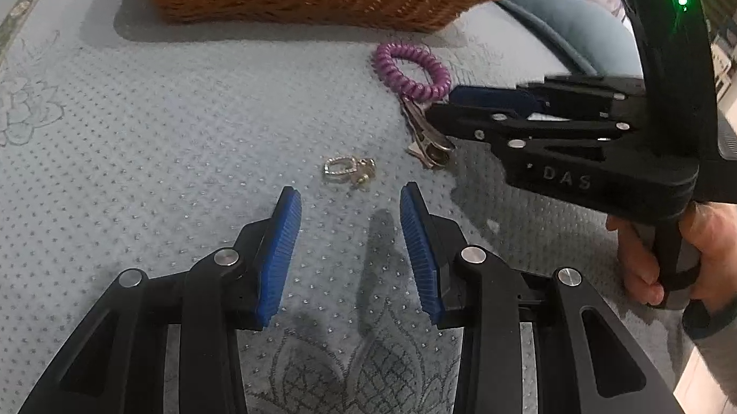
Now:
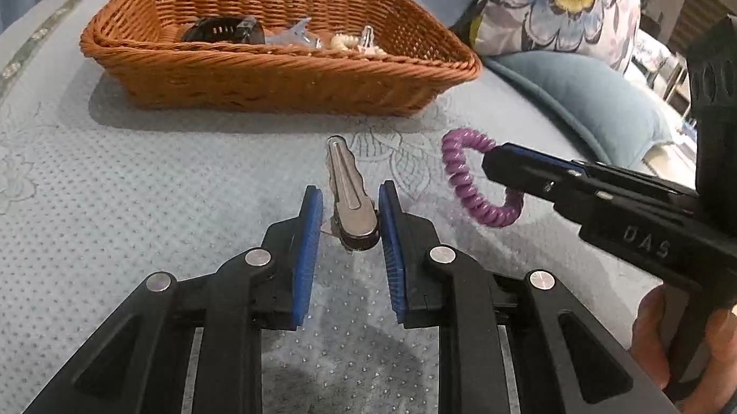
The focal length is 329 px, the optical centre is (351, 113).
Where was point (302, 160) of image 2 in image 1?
[344, 63]
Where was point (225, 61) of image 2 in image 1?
out of view
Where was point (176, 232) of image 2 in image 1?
[230, 132]
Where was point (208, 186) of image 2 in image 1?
[256, 87]
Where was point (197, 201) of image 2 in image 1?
[246, 102]
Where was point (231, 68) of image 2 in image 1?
out of view
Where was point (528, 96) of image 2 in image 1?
[534, 30]
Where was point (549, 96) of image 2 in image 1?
[553, 31]
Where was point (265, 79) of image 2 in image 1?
out of view
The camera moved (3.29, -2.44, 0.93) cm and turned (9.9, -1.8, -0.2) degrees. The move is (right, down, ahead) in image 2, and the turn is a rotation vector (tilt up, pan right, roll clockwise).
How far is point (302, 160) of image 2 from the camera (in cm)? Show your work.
Match in image 1: (344, 63)
Lens distortion: small
Without the rotation = (344, 63) rotated by (-9.9, 1.8, 0.2) degrees = (354, 120)
Disparity in x = 354 - 302 = 52 px
Pixels from centre = 354 - 351 = 3 px
Depth = (focal length * move right - pixels from centre * move ahead) / disparity = (329 * 3.29 - 3 * 0.93) / 52 = (1082.41 - 2.79) / 52 = 1079.62 / 52 = 20.8 cm
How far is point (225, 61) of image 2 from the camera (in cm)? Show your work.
Match in image 1: out of view, so can't triangulate
Depth ≈ 16.8 cm
